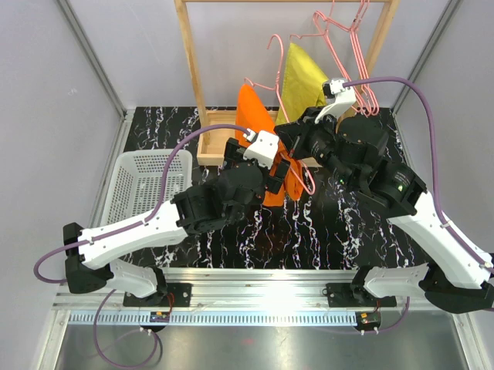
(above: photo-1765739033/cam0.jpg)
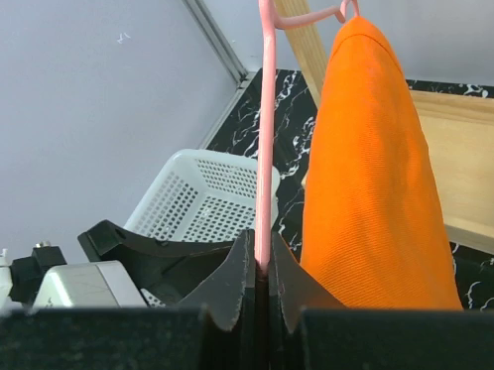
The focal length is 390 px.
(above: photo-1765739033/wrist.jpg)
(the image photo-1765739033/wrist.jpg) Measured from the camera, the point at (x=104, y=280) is 5 inches away.
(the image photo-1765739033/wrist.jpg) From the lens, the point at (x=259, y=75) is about 39 inches away.
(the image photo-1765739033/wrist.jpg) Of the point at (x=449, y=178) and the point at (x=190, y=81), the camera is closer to the point at (x=449, y=178).
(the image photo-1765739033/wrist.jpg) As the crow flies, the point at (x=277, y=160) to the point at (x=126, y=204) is 14 inches.
